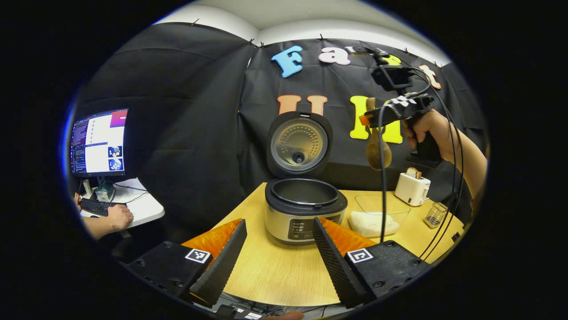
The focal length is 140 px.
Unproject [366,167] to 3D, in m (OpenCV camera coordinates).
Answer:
(0.461, 0.037, 0.685)

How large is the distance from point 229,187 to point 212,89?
74.9 centimetres

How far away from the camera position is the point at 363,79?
1.982 feet

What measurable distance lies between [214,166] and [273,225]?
66.4 centimetres

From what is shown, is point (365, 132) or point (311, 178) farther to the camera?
point (365, 132)

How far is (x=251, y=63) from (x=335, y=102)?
757mm

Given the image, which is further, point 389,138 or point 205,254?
point 389,138

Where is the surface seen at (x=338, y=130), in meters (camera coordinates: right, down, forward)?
(0.304, -0.194, 0.719)

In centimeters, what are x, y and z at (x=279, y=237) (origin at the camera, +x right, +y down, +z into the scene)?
(-0.9, 19.9, 28.4)

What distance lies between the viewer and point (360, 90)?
631 millimetres

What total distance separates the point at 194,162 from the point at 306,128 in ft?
2.202

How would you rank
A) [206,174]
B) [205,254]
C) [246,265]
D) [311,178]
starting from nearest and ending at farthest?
[205,254] < [246,265] < [311,178] < [206,174]

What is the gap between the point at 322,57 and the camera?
0.677 m

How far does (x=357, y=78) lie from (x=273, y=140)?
72.1 cm

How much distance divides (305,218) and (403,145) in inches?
28.98

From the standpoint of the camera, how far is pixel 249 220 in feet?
1.323

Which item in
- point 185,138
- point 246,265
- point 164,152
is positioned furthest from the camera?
point 185,138

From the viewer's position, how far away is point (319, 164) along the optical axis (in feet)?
1.502

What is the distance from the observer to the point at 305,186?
404 mm

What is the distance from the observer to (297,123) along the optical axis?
402mm

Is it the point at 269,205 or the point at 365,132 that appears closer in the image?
the point at 269,205

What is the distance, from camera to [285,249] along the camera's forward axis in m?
0.278

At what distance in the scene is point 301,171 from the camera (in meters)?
0.454
